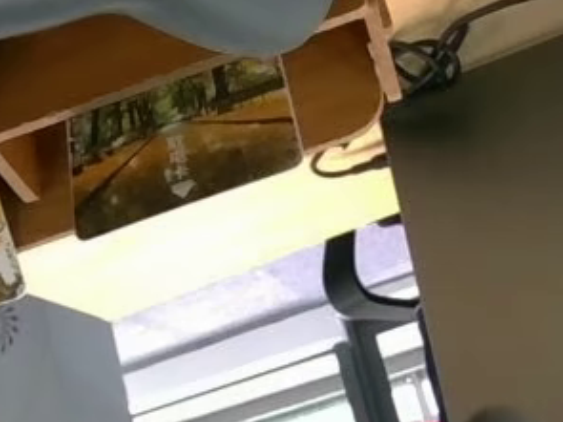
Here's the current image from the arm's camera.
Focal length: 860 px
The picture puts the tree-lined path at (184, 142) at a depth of 20.4 centimeters.
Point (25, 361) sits 150.8 centimeters from the camera.
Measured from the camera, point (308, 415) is 435.7 centimeters away.
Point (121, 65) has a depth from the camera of 21.8 centimeters.
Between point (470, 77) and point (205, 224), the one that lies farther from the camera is point (205, 224).
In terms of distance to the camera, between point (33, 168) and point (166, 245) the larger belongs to point (166, 245).
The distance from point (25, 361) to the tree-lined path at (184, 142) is 140.2 centimeters.
